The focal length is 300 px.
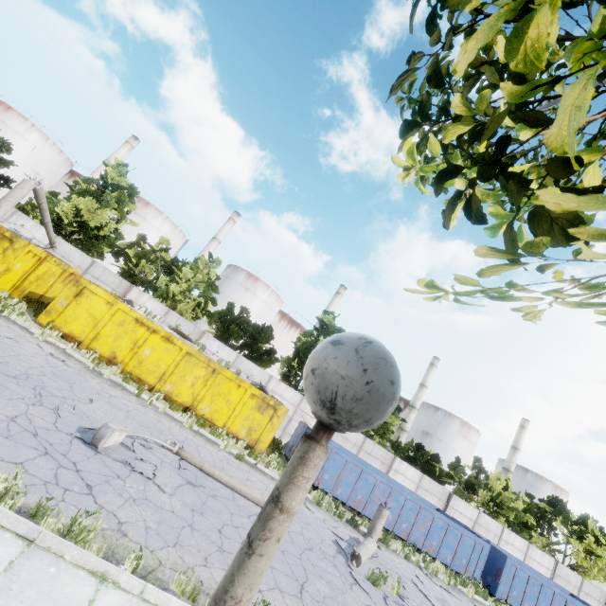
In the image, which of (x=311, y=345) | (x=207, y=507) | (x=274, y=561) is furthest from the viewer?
(x=311, y=345)

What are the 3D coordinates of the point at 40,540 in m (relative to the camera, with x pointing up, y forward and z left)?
(-3.00, 3.83, 3.32)

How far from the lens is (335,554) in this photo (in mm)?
9281

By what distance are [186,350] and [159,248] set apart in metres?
15.1

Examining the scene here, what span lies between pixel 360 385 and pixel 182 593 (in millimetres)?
5690

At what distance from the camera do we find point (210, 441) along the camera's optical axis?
486 inches

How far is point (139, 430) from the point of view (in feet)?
29.7

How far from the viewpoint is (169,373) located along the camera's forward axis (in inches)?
552

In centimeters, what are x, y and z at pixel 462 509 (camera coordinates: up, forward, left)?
(-1654, 2422, -1275)

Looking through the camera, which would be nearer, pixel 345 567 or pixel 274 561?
pixel 274 561

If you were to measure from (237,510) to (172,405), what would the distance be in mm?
6583

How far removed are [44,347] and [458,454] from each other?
66.8m

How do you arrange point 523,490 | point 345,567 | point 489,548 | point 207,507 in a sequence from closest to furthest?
point 207,507
point 345,567
point 489,548
point 523,490

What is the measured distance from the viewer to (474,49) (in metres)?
1.07

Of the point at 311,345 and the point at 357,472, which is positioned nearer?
the point at 357,472

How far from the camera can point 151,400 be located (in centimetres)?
1204

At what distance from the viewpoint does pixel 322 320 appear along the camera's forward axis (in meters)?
27.1

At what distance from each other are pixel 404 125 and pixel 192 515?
7.96 m

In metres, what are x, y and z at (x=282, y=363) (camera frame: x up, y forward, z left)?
(-5.52, 27.80, 1.87)

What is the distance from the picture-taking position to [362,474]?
15805 millimetres

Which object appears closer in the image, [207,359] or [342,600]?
[342,600]

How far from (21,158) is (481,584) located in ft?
246

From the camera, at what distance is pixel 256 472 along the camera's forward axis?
39.8ft
